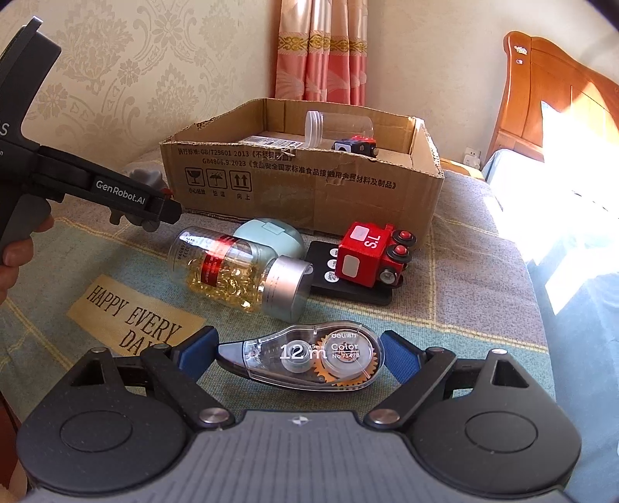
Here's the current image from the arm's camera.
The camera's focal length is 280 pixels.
Looking through the camera, the black remote at pixel (x=348, y=286) is about 20 cm away.
Looking through the camera, the silver cap at pixel (x=286, y=288) is about 16 cm away.
Looking through the camera, the red toy train at pixel (x=371, y=251) is about 19 cm away.
Looking through the camera, point (x=222, y=363) is about 12 cm away.
Looking through the camera, the box at pixel (x=309, y=182) is about 22 cm away.
